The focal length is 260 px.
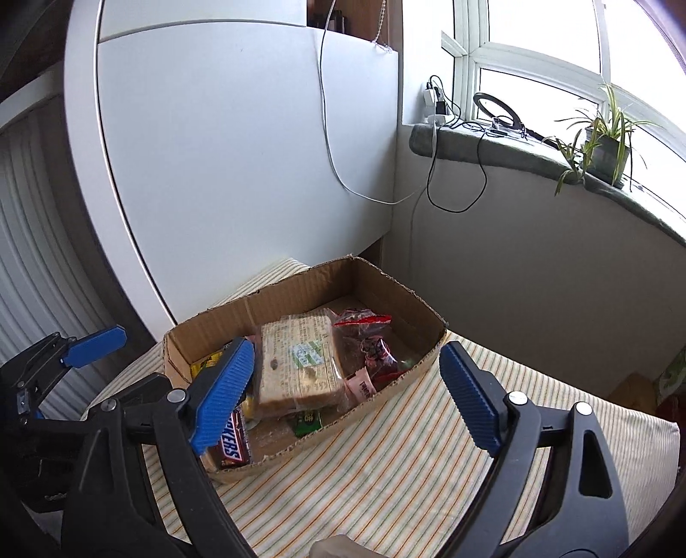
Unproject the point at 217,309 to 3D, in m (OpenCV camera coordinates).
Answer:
(-0.141, 0.043, 0.267)

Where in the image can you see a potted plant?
[609, 146]

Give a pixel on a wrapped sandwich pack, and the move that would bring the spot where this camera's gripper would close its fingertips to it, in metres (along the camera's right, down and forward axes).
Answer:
[300,365], offset (-0.043, 0.053, 0.109)

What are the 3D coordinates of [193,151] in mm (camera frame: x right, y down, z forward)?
(-183, -144, 259)

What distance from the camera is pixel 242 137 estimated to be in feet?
1.003

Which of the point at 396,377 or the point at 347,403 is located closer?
the point at 347,403

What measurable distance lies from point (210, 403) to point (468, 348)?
0.300 meters

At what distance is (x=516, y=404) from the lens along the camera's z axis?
2.51 inches

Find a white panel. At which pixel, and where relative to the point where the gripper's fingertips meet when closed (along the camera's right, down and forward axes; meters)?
(236, 150), offset (-0.147, -0.198, 0.179)

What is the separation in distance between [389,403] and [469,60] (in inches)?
55.18

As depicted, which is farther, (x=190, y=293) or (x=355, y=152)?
(x=355, y=152)

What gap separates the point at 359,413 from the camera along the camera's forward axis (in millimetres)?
199

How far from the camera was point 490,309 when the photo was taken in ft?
2.160

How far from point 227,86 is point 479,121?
3.947 feet

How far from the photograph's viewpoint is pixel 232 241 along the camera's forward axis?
36.2 centimetres

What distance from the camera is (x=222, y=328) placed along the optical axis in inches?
10.94

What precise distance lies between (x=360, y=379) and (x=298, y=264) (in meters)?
0.251

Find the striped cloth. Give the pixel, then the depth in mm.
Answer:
(407, 464), 189 mm

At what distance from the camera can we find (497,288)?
621 millimetres

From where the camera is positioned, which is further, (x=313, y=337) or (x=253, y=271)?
(x=253, y=271)

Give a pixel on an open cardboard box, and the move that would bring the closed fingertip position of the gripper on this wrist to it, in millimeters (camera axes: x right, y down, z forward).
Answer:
(296, 296), offset (-61, -4, 195)

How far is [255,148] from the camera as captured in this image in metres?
0.331

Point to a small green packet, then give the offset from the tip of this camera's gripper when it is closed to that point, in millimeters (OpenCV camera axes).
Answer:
(307, 421), offset (-37, 105, 89)
